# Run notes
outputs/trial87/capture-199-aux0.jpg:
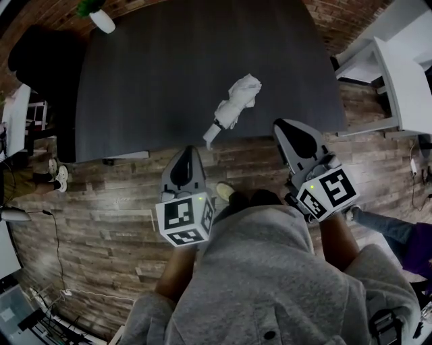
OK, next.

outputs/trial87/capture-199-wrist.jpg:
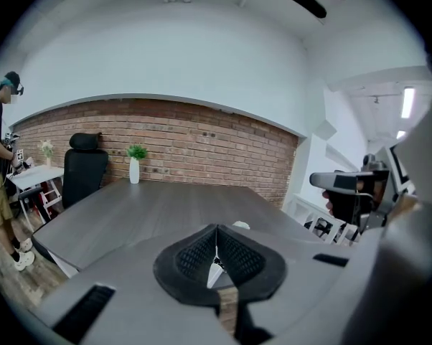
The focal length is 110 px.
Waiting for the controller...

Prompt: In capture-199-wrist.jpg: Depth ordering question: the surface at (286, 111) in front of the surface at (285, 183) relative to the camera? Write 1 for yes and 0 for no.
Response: 1

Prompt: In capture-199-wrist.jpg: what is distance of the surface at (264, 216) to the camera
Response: ~0.578 meters

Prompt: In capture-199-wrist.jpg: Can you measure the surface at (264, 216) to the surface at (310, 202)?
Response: ~0.674 meters

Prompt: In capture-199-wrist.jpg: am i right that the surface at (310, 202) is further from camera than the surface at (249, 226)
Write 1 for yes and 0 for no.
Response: 1

